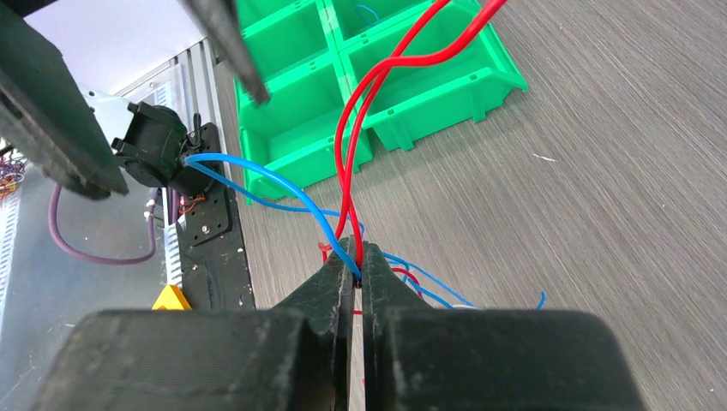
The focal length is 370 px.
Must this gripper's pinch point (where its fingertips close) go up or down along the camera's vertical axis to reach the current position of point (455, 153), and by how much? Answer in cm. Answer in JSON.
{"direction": "up", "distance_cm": 7.9}

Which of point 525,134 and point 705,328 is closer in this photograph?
point 705,328

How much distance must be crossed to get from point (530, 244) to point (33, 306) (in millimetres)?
746

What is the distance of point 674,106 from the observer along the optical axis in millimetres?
368

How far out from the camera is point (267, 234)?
1.597ft

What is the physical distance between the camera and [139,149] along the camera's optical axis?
1.383ft

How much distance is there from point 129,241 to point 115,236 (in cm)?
3.6

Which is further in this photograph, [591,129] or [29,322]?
[29,322]

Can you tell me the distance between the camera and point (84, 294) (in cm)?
56.2

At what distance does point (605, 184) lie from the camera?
0.36m

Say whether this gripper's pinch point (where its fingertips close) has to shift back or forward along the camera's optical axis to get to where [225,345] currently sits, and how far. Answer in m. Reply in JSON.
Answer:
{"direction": "back", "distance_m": 0.117}

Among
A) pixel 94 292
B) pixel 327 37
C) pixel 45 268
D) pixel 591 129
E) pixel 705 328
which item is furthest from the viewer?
pixel 45 268

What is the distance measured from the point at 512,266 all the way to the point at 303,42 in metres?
0.43

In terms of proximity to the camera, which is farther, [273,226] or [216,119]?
[216,119]

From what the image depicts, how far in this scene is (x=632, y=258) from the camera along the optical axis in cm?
33.5

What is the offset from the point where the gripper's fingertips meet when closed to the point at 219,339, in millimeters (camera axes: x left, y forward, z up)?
(10, -117, 5)

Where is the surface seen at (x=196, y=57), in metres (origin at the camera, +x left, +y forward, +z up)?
(0.314, 0.684, 0.277)

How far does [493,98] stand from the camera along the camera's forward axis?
0.41 metres

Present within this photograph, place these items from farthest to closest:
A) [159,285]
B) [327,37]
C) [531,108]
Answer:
[159,285] > [327,37] > [531,108]

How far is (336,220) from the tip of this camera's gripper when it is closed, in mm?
310

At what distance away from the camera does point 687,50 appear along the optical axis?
38.2cm

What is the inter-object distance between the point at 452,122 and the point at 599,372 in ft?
1.41

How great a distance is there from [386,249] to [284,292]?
0.445 ft

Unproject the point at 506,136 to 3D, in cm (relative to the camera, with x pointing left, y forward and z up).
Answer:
(-15.9, 41.9, 8.0)

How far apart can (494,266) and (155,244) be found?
47.4cm

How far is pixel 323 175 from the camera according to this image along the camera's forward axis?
469mm

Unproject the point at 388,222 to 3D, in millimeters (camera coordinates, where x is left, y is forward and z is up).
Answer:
(-27, 432, -18)
